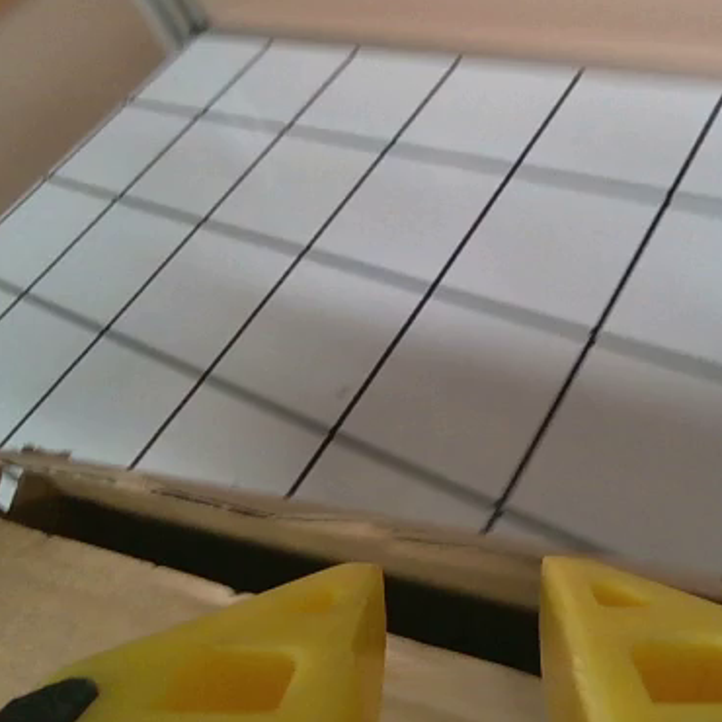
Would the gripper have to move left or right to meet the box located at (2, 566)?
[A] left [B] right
A

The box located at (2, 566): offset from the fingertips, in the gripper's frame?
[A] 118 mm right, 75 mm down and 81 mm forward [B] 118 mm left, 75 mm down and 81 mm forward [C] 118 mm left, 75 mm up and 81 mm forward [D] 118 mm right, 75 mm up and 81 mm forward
B

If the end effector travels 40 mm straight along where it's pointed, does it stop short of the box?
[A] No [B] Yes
B

